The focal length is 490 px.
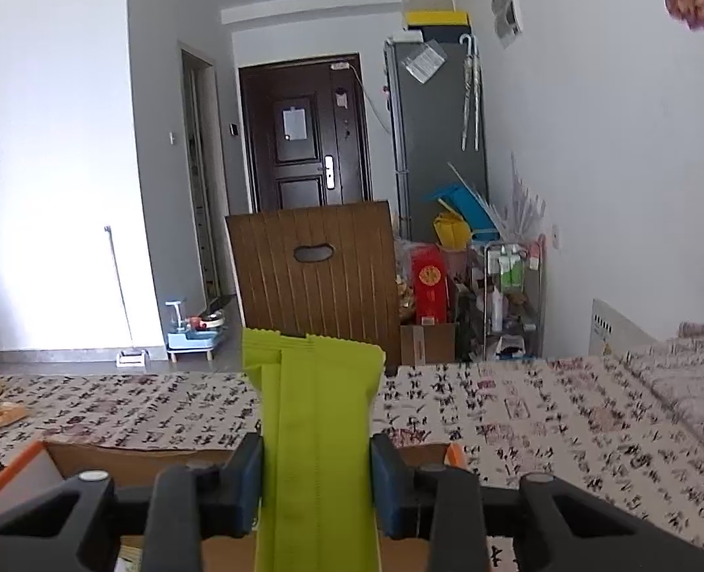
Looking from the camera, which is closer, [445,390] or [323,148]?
[445,390]

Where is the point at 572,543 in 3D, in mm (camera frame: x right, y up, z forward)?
(35, -38, 62)

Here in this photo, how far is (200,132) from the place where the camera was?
3.649 meters

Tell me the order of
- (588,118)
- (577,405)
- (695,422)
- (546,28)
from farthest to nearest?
1. (546,28)
2. (588,118)
3. (577,405)
4. (695,422)

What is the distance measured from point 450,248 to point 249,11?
304.6cm

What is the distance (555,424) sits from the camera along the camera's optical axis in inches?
17.34

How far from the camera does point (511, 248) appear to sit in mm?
1814

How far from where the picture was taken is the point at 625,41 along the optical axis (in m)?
0.983

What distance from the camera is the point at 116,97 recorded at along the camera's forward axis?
2.394 meters

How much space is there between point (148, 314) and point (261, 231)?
1870mm

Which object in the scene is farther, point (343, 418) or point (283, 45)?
point (283, 45)

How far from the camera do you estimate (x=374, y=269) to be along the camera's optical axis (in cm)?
115.8

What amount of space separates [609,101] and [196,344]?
2.382 metres

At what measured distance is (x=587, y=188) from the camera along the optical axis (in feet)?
4.588

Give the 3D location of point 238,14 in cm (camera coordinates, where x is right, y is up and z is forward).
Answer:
(-98.6, 253.1, 395.9)

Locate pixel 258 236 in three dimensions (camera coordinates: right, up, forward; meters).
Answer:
(-0.214, 0.114, 1.113)

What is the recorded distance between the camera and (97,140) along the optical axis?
245.1cm

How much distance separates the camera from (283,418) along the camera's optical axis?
0.127 m

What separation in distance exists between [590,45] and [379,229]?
2.819 feet

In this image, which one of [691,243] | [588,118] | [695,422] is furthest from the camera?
[588,118]

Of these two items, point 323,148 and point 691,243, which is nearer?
point 691,243

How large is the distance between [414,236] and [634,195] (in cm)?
185.9

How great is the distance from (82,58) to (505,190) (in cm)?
249.2
